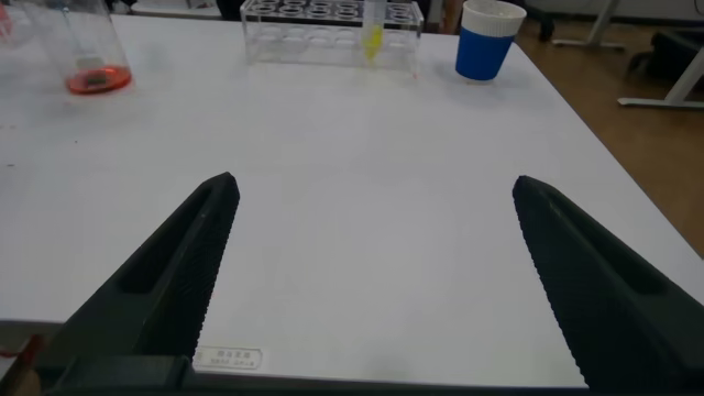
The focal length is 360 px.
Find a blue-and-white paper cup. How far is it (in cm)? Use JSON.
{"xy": [492, 18], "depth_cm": 42.6}
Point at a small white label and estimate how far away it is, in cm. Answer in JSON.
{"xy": [238, 359], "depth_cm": 20.7}
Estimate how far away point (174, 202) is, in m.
0.30
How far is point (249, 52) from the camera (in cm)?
50.8
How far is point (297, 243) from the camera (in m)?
0.27
